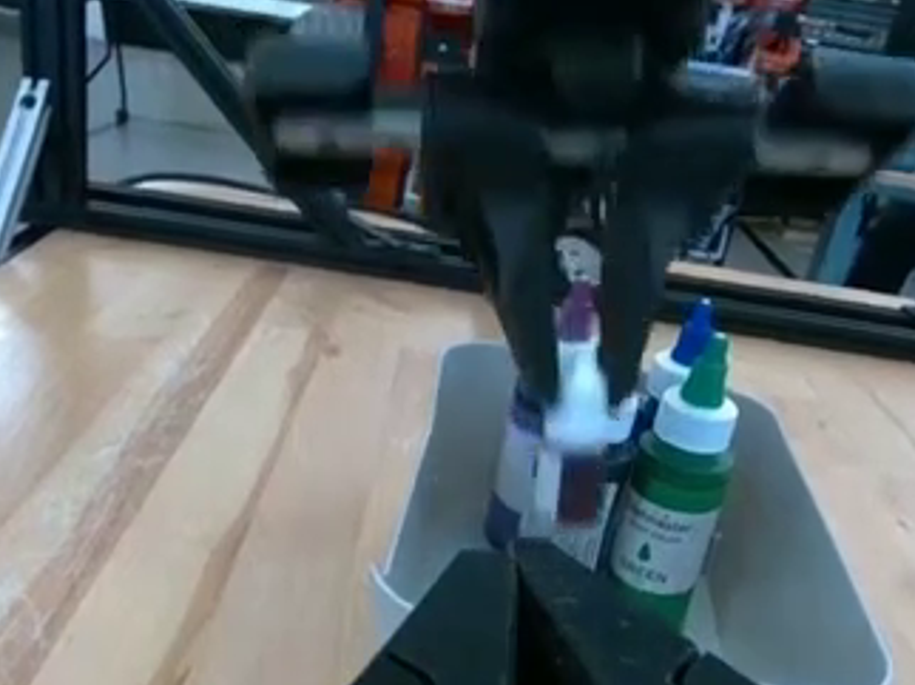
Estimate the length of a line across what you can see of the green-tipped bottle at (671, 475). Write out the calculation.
Actual span ≈ 3.4 cm
Edges: (636, 465), (726, 491)
Span in pixels = √((726 − 636)² + (491 − 465)²) = 94 px
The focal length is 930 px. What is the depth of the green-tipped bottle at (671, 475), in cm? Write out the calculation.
Distance = focal length × actual span / span in pixels = 930 × 3.4 / 94 = 33.6 cm
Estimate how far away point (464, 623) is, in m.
0.081
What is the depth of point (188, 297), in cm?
61.4
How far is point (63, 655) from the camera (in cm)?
31.0
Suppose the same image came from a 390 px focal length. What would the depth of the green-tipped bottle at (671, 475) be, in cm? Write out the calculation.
Distance = focal length × actual span / span in pixels = 390 × 3.4 / 94 = 14.1 cm
